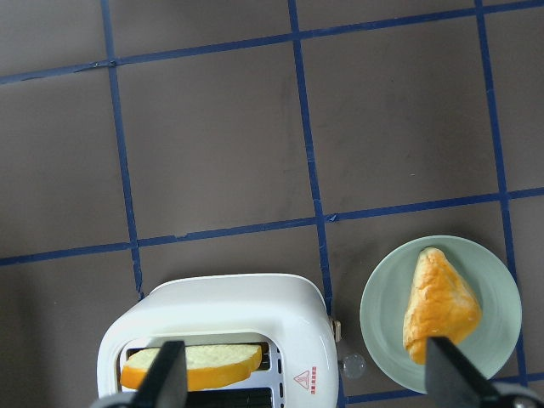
the point at column 315, row 141 depth value: 51 centimetres
the point at column 303, row 18 to the point at column 325, row 149 straight line: 17 centimetres
the point at column 393, row 269 to the point at column 367, row 211 dist: 8 centimetres
the point at column 303, row 18 observed depth: 51 centimetres
the point at column 318, row 270 depth: 52 centimetres
lens-to-point at column 393, row 269 distance: 50 centimetres
line length the point at column 315, row 141 to the point at column 318, row 270: 17 centimetres
